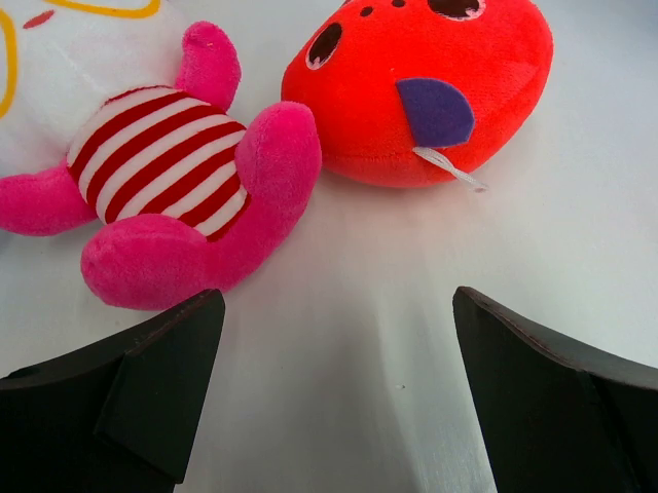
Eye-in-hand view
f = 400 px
### Depth-wise, the striped doll at (x=165, y=169) or the spot at (x=389, y=296): which comes first?
The striped doll at (x=165, y=169).

### Under 4 inches from the camera, the counter at (x=391, y=277)? Write 1 for yes and 0 for no.
0

### Can you tell how far the red fish at (x=422, y=82) is from the camera? Use inches. Round it.
6 inches.

### Which is farther out, the spot at (x=411, y=247) or the spot at (x=460, y=410)?
The spot at (x=411, y=247).

### Which of the spot at (x=505, y=399) or the spot at (x=567, y=278) is the shorter distance from the camera?
The spot at (x=505, y=399).

### If I drew a straight line from the counter at (x=391, y=277) to the red fish at (x=422, y=82), how long would it be? Use inches. Round it.
4 inches.

### Depth of the spot at (x=558, y=255) from the viewer? Use inches. Round it.
9 inches.

